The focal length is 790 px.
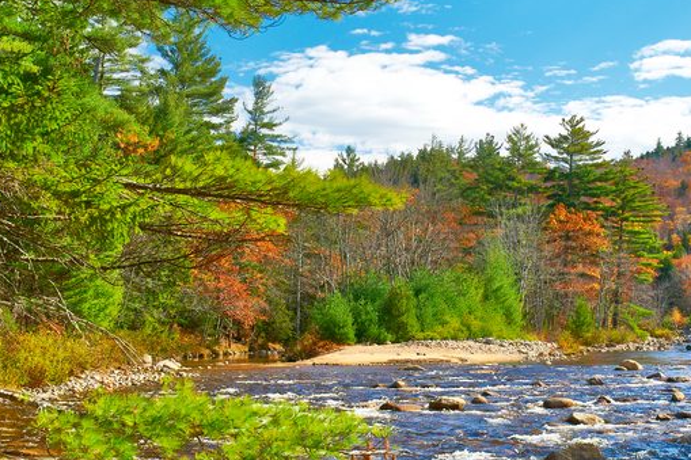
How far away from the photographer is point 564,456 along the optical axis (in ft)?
33.4

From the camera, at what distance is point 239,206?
5.09 metres

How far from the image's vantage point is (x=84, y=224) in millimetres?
4941

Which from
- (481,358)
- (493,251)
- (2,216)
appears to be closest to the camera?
(2,216)

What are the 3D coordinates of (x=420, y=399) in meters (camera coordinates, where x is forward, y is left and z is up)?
(17.82, -1.71, -3.78)

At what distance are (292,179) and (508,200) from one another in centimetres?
5103

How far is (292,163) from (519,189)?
51.1m

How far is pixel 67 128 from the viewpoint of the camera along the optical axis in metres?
4.35

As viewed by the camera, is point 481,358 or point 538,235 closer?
point 481,358

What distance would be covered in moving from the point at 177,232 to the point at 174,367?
1950 cm

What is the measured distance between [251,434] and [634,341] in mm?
43634

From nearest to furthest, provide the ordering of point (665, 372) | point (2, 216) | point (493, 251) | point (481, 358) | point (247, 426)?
1. point (247, 426)
2. point (2, 216)
3. point (665, 372)
4. point (481, 358)
5. point (493, 251)

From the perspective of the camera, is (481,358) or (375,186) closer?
(375,186)

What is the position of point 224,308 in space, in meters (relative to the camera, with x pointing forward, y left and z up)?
(31.42, 4.52, -2.98)

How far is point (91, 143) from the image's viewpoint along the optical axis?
5.23m

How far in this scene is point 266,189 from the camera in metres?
4.77

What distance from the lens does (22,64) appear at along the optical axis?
163 inches

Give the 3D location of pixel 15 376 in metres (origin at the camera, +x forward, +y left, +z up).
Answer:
(16.78, 6.42, -2.86)

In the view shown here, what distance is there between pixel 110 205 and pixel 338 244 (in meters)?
36.2

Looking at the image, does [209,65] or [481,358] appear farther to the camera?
[209,65]

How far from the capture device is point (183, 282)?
568 centimetres

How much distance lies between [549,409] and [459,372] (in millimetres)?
9053

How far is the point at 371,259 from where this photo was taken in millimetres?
42803
